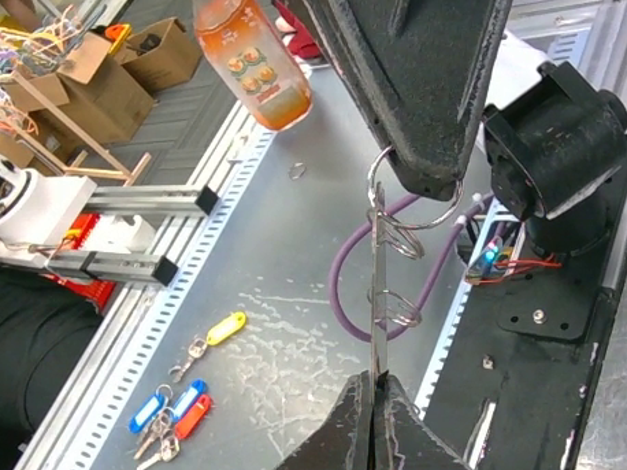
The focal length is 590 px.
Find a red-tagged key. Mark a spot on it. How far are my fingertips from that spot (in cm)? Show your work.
Where the fingertips would meet: pixel (374, 386), depth ≈ 15.0 cm
Red-tagged key: pixel (196, 414), depth ≈ 57.2 cm
Forward = object depth − fingertip depth = 57.2 − 15.0 = 42.2 cm
Right of the fingertips ≈ -17.6 cm
Down from the fingertips ≈ 7.5 cm
Total distance = √(forward² + right² + down²) = √(42.2² + (-17.6)² + 7.5²) = 46.3 cm
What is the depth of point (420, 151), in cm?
13.3
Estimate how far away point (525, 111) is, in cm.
37.5
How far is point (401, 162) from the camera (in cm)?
13.9
